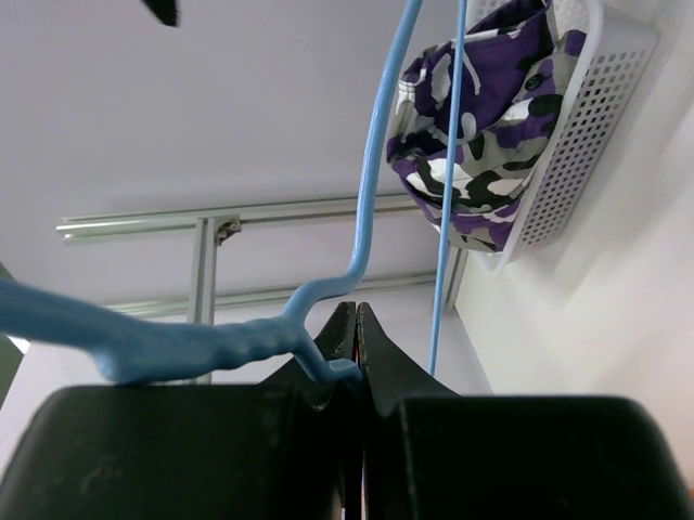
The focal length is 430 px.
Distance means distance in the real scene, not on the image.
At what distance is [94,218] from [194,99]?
0.870 ft

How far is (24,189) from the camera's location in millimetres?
717

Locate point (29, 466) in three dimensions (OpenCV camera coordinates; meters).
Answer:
(-0.024, 0.015, 0.031)

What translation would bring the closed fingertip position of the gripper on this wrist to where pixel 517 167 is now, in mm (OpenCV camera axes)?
(155, -107, 249)

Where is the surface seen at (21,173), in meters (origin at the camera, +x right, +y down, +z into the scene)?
(-0.552, -0.145, 0.697)

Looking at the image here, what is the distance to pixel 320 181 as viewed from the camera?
809mm

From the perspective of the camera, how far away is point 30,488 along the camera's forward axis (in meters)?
0.030

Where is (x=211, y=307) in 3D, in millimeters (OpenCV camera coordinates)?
(-196, 65, 589)

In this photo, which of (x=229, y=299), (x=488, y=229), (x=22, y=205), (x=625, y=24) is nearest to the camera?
(x=625, y=24)

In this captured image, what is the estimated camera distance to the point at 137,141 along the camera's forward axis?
27.17 inches

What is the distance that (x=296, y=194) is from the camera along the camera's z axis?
82.1cm

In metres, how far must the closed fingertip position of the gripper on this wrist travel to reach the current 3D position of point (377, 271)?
0.878

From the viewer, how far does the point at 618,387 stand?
0.498 m

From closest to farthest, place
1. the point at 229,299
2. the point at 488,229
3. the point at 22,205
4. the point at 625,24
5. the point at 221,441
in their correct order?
the point at 221,441 < the point at 625,24 < the point at 488,229 < the point at 22,205 < the point at 229,299

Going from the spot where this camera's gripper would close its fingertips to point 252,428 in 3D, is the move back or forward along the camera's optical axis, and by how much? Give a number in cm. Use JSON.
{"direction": "back", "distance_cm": 11.7}

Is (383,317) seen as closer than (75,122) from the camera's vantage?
No

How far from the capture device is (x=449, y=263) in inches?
35.37

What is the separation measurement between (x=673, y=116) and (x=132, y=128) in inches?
28.16

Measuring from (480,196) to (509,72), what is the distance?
131 millimetres

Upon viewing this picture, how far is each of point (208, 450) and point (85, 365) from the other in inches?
40.47

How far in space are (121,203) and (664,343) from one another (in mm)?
839

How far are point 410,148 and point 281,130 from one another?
34.0 cm

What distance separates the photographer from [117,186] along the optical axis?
74.4 centimetres

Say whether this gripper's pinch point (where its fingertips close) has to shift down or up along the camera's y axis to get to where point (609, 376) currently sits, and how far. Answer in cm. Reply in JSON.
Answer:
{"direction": "down", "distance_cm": 12.2}

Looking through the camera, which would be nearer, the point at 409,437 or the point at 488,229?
the point at 409,437

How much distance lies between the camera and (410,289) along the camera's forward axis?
41.55 inches

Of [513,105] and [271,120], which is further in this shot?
[271,120]
